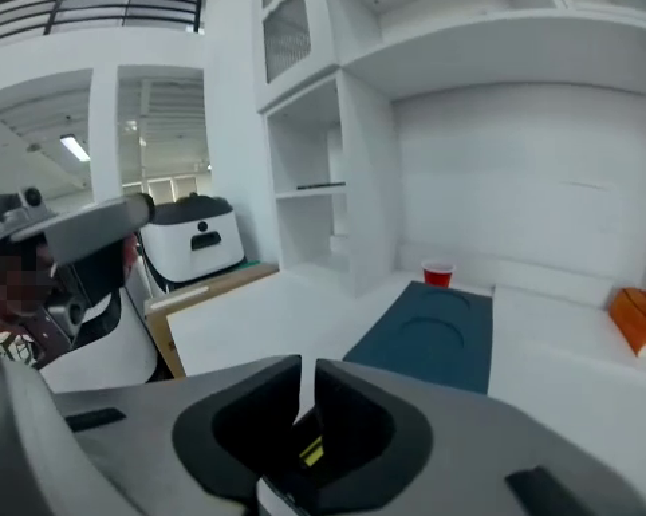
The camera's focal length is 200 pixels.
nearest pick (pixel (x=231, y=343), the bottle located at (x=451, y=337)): no bottle in this image
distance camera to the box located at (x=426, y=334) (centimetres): 23.7
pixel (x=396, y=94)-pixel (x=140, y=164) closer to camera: pixel (x=396, y=94)
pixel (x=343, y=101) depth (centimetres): 33.0
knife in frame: no
